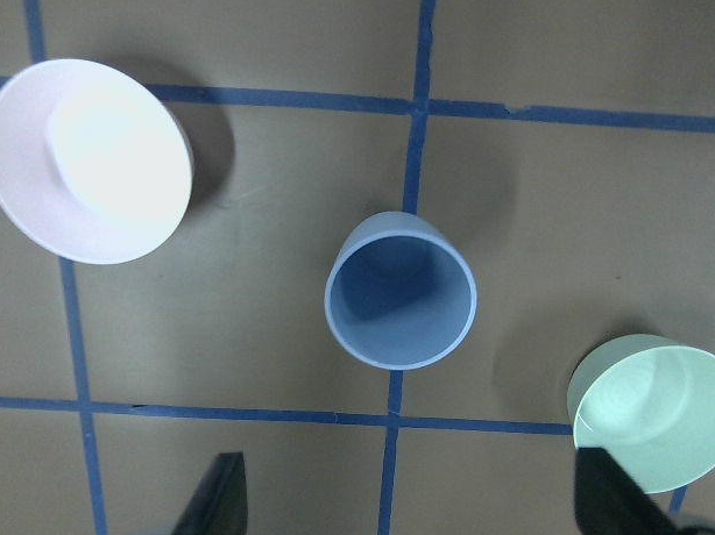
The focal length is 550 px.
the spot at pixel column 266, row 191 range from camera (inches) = 14.5
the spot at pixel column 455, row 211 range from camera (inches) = 14.6
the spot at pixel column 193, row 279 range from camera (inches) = 15.4
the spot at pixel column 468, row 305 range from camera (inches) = 11.1
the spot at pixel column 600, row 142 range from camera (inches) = 13.9
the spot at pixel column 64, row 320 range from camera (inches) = 15.9
